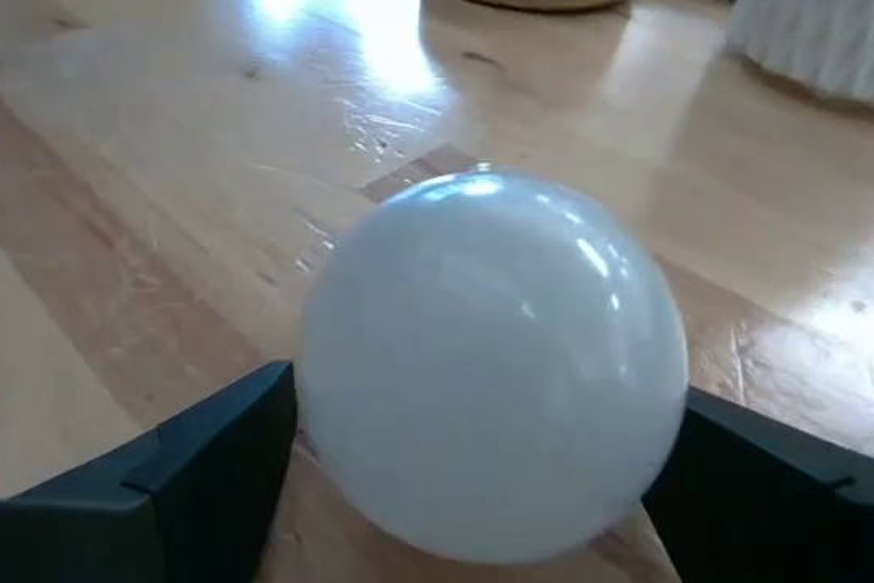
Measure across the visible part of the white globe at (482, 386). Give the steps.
Real span ~ 5.8 cm
Opposite edges: (406, 539), (579, 195)
Span in the image = sqrt((579 - 406)**2 + (539 - 195)**2) = 385 px
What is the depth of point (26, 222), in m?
0.144
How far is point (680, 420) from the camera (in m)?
0.077
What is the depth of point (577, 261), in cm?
7.4
